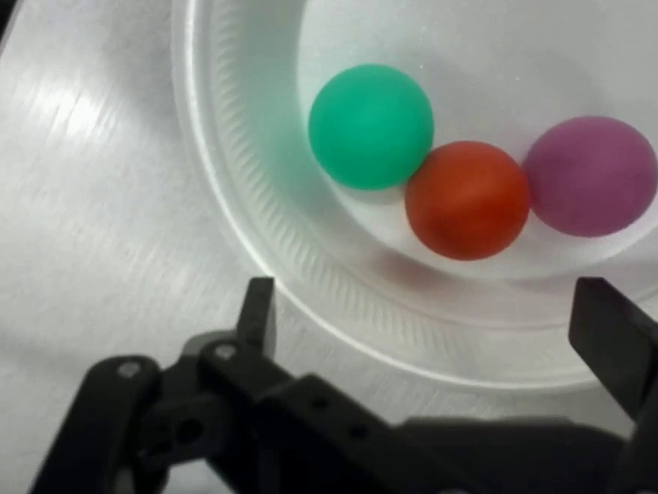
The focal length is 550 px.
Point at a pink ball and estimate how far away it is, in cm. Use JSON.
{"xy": [590, 177], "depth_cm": 16.1}
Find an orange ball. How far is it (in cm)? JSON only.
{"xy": [467, 200], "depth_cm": 16.6}
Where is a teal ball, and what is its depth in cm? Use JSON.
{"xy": [371, 126], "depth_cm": 16.7}
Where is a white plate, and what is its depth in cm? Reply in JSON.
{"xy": [241, 202], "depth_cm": 18.6}
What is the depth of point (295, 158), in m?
0.196
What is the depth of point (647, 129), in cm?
19.4
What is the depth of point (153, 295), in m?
0.216
